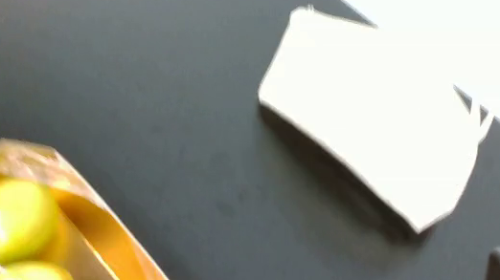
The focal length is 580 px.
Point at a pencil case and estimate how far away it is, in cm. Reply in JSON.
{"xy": [376, 118], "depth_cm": 49.9}
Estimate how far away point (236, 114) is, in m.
0.520
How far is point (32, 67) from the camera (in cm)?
49.7
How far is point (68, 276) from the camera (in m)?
0.375
